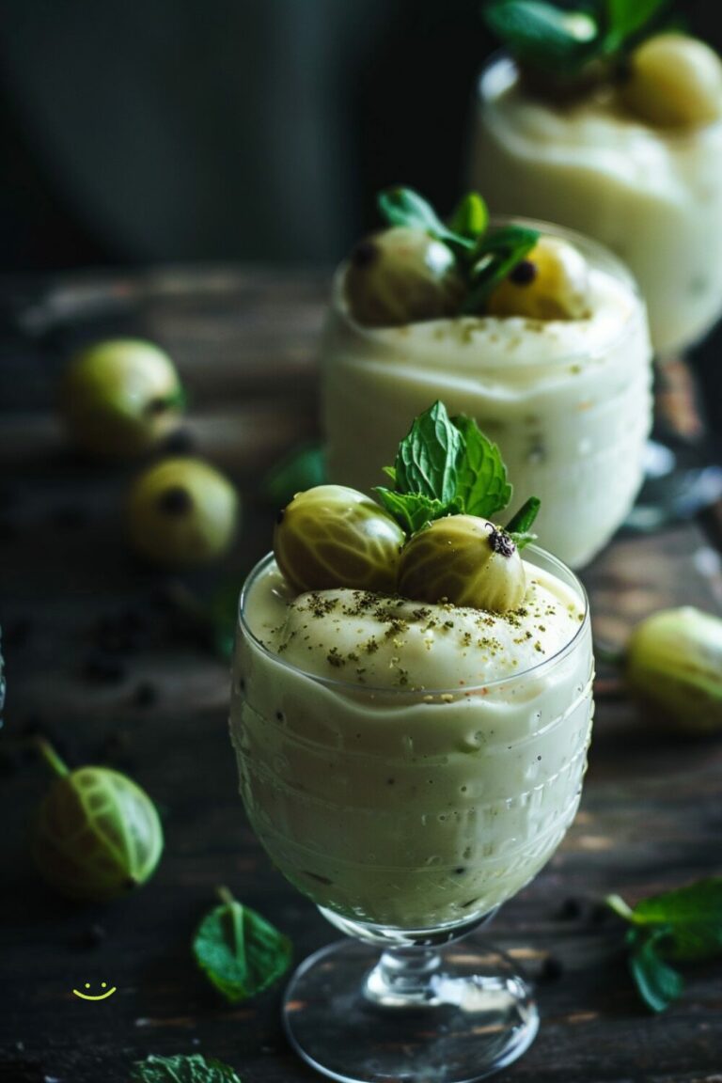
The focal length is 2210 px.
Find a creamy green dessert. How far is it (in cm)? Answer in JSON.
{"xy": [413, 718], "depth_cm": 41.9}
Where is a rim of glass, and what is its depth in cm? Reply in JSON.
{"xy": [416, 691], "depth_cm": 41.7}
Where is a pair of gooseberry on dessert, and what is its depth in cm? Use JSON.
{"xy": [415, 525], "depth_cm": 45.2}
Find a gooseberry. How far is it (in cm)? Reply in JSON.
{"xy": [94, 832], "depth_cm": 50.5}
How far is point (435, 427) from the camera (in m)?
0.462
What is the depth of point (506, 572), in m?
0.433
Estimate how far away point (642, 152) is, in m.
0.632
